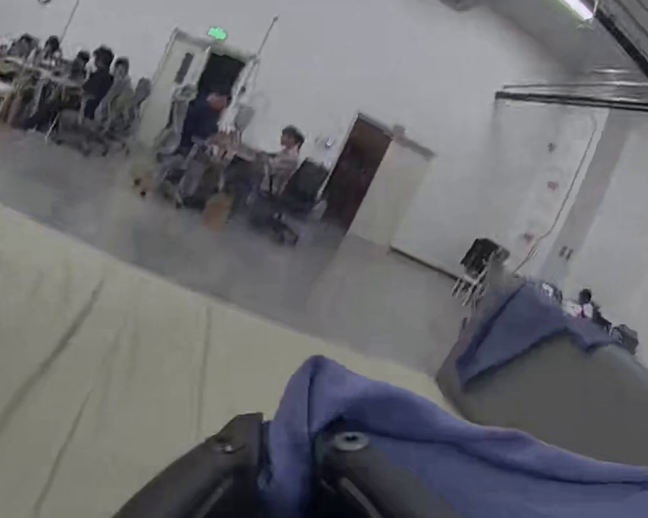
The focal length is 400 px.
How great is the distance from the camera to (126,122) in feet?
15.987

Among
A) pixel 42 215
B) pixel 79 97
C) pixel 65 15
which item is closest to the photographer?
pixel 42 215

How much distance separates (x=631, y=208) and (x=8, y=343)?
28.066ft

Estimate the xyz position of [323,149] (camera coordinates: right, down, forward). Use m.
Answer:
(0.012, -1.937, 7.010)

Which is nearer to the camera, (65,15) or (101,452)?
(101,452)

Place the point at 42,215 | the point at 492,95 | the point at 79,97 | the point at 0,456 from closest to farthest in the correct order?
the point at 0,456
the point at 42,215
the point at 79,97
the point at 492,95

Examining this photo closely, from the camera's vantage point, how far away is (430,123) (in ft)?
23.628

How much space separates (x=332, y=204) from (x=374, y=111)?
1856 mm

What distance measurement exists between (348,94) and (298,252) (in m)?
3.620

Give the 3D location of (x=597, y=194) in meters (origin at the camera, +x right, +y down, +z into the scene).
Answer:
(5.447, -1.190, 6.839)

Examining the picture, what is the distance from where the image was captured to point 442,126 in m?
7.249

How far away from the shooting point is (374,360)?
152.1 cm

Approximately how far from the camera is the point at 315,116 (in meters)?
6.807

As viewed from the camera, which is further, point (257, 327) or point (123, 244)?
point (123, 244)

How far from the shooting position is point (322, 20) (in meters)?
6.287

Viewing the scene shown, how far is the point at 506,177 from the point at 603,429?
7847mm

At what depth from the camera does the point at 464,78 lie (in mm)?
7020

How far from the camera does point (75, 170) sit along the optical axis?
3.495 metres

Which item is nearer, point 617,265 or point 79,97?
point 79,97

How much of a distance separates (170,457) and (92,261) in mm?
760

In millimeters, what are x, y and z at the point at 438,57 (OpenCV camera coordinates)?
(2230, -3721, 6831)

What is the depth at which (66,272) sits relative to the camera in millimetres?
991

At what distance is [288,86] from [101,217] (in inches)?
186.73
